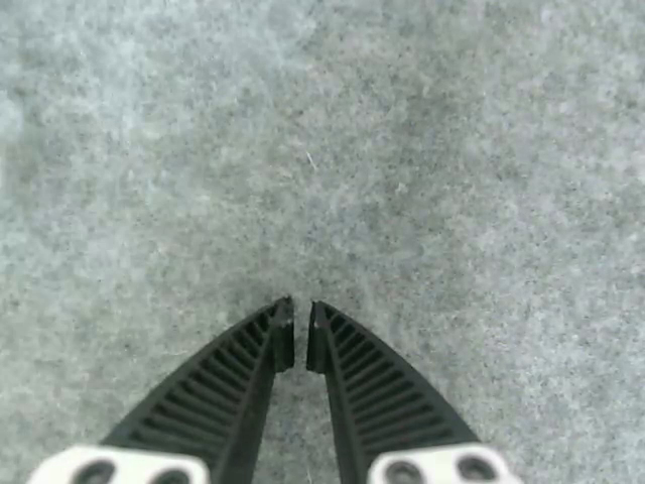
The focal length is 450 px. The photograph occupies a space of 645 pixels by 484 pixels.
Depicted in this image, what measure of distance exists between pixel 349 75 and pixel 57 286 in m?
0.122

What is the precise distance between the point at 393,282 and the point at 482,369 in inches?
1.77

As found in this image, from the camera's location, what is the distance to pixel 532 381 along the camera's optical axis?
16.6 cm

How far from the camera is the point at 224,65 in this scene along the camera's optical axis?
0.526 ft

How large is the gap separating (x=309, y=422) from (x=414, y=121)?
4.44 inches

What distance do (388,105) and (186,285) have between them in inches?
3.77

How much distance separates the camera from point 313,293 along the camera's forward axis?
15.9 centimetres

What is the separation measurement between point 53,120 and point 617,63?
20.2 centimetres

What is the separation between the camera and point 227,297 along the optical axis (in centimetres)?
15.5

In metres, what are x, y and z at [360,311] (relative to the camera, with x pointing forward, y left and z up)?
(0.160, -0.010, -0.024)

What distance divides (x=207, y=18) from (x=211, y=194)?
0.062m

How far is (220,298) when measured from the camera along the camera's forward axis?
0.155 metres

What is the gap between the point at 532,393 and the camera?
166 millimetres

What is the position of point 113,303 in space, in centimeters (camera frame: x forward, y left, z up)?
(15.0, 7.2, -2.0)

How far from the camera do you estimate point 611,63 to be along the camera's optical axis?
170mm

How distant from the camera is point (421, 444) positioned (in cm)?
8.3

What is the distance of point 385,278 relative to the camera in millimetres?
162

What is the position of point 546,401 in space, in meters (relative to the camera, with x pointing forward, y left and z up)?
(0.166, -0.078, -0.058)
